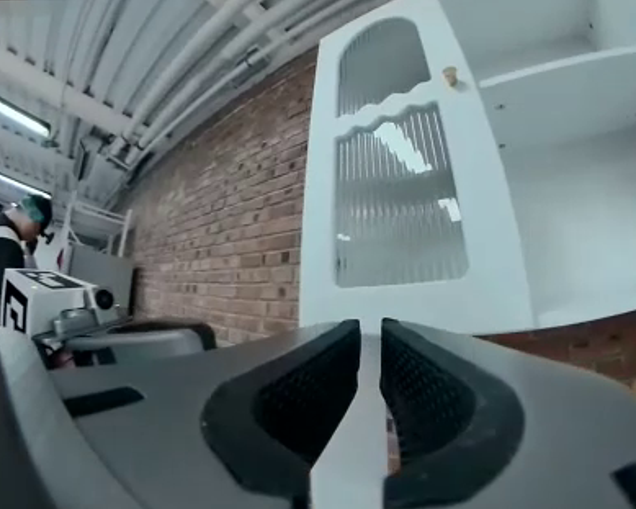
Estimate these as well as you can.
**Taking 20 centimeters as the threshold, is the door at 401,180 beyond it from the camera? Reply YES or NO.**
YES

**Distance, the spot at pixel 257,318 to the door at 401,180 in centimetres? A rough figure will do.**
78 centimeters

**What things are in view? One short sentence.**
A white cabinet with an open glass-paned door, a brick wall, ceiling pipes and lights, a person at the left edge, and black-and-grey gripper jaws.

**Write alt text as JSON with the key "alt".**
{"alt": "Gripper view of an open white cabinet with a ribbed-glass door beside a brick wall"}

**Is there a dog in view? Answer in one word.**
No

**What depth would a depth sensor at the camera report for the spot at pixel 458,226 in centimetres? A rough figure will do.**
26 centimeters

